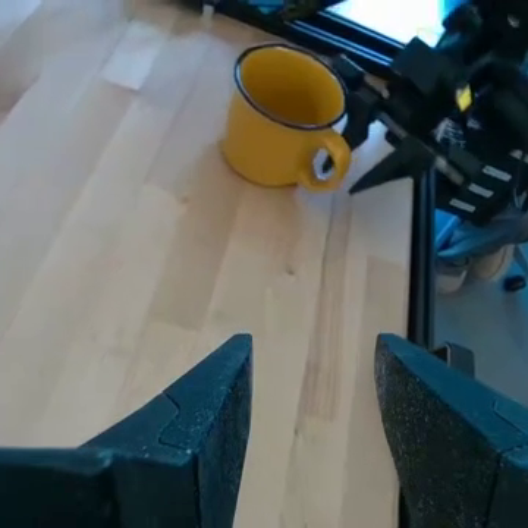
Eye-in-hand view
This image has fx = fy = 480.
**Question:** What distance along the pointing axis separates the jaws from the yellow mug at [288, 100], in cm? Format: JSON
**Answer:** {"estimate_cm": 43.2}

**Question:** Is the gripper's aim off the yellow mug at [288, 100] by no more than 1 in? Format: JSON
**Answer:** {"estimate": false}

